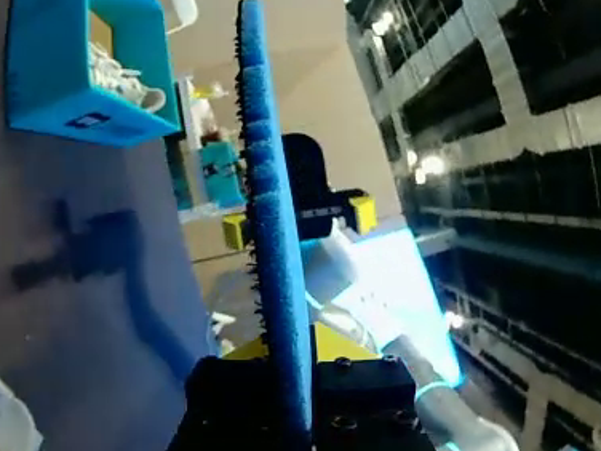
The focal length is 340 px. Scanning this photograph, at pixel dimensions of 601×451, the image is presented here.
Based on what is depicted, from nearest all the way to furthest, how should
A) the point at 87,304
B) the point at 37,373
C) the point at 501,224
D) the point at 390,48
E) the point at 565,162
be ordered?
the point at 37,373 → the point at 87,304 → the point at 565,162 → the point at 501,224 → the point at 390,48

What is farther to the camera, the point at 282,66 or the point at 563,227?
the point at 563,227

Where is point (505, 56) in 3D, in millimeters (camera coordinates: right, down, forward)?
(2899, -2292, 3660)

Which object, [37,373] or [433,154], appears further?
[433,154]

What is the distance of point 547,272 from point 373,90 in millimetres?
5093

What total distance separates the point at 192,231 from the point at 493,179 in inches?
187.65

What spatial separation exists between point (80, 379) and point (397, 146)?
24.389ft

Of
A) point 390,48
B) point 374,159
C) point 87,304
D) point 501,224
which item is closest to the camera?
point 87,304

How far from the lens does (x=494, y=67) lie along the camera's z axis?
3932 millimetres

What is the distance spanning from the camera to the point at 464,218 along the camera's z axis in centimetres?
587.2

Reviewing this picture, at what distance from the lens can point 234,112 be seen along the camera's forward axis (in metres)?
2.434

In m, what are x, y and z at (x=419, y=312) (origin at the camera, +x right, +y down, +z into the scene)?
(0.698, 0.524, 1.870)

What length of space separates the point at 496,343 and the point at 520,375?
2.750 feet

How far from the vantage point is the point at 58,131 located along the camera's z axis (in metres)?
0.378

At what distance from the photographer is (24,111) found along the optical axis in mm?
281

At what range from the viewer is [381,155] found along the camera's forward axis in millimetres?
2413

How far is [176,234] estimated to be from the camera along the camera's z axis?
0.907m

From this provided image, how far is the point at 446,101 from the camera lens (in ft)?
17.756

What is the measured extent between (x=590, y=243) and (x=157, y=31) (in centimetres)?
493.1

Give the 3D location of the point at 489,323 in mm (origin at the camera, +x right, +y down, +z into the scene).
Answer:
(3568, 1940, 5523)

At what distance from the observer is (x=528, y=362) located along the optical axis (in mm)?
4584

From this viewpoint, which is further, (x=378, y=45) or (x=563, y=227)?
(x=378, y=45)

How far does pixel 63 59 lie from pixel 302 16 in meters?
2.439
